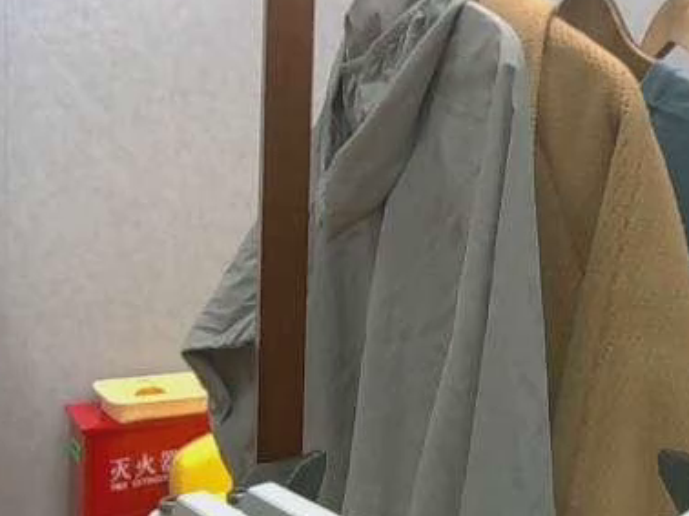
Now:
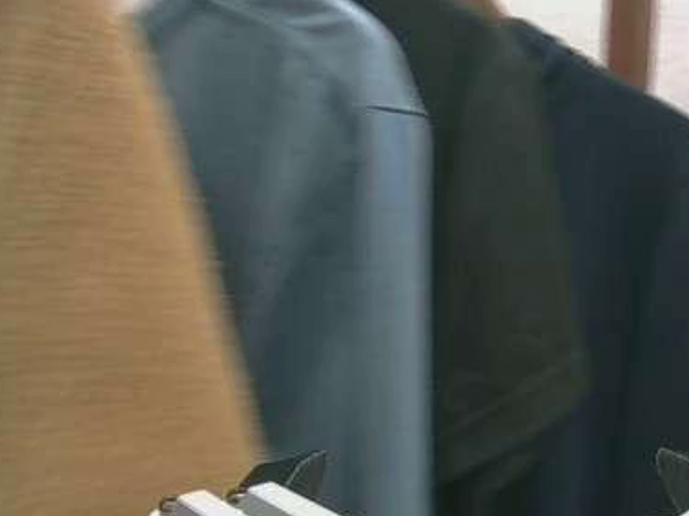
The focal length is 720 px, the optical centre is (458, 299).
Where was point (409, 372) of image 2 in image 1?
out of view
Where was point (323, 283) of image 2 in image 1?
out of view
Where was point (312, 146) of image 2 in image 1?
out of view
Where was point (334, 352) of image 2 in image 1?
out of view
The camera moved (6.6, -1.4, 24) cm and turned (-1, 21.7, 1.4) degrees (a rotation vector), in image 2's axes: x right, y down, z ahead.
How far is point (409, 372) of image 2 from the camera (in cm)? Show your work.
In image 1: out of view, so can't triangulate
Depth by eye ~ 36.0 cm
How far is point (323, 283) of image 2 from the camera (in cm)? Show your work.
In image 1: out of view, so can't triangulate
Depth by eye ~ 37.6 cm
